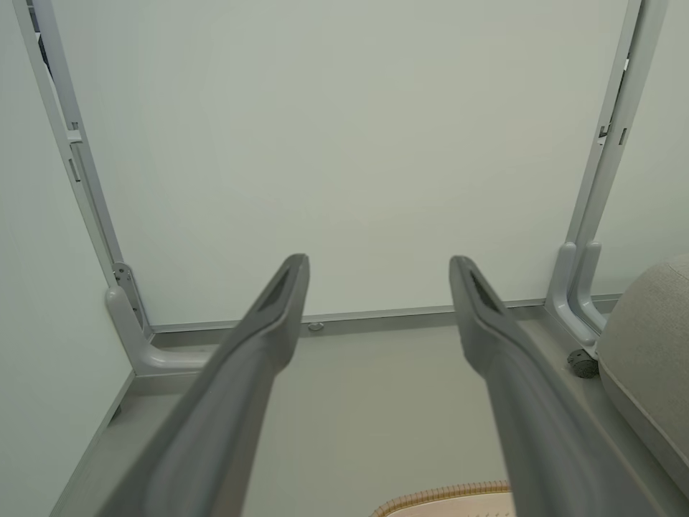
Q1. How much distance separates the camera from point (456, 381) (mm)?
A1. 708mm

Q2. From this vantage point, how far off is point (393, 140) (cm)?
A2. 62.4cm

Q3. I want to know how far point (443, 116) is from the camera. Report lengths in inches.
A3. 24.1in

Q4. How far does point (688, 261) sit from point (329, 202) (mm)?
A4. 595mm

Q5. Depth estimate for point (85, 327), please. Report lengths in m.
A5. 0.529m

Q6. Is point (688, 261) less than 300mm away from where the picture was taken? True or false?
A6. False

